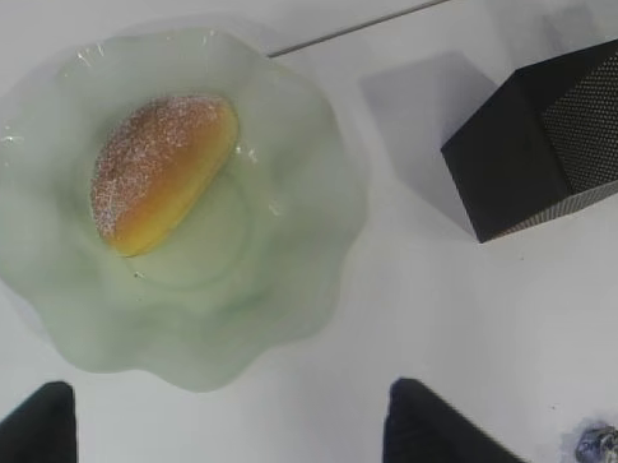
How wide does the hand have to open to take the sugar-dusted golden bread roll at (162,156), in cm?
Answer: Best guess: 6.4 centimetres.
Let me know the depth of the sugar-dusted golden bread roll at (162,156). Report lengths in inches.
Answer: It's roughly 14.1 inches from the lens.
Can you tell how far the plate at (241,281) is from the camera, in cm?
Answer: The camera is 40.9 centimetres from the plate at (241,281).
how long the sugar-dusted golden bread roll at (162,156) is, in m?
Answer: Estimated 0.109 metres.
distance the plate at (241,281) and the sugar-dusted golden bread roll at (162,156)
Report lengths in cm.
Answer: ~10.1 centimetres
